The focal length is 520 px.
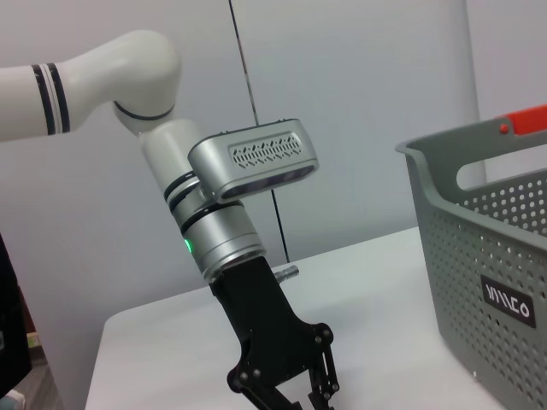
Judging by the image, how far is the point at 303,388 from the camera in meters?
0.48

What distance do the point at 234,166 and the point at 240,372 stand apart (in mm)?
151

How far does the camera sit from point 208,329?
0.64 meters

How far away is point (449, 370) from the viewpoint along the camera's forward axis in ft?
1.50

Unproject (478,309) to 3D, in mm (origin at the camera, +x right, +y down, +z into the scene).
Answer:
(148, 77, 389)

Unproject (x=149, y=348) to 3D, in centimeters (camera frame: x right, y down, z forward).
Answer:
(-15.6, 17.0, 62.3)

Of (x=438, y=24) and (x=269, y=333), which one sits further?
(x=438, y=24)

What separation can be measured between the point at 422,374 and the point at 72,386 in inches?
22.41

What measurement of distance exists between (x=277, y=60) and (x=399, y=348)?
1.523 ft

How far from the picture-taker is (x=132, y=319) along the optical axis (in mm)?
723

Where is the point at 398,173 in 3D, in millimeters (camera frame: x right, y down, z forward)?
(196, -54, 849)

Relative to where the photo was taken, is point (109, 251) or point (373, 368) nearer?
point (373, 368)

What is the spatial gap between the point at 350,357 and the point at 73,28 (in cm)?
55.9

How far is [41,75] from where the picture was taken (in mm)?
420

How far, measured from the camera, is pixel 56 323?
30.57 inches

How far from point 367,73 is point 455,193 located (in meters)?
0.35

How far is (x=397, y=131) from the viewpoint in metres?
0.83

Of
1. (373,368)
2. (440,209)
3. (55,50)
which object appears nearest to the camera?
(440,209)

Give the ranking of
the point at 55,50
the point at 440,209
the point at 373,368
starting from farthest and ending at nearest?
the point at 55,50, the point at 373,368, the point at 440,209

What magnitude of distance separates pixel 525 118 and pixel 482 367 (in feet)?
0.82

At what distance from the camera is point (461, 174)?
2.838ft

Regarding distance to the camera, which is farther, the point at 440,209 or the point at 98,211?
the point at 98,211

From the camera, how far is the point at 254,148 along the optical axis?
38.9 cm
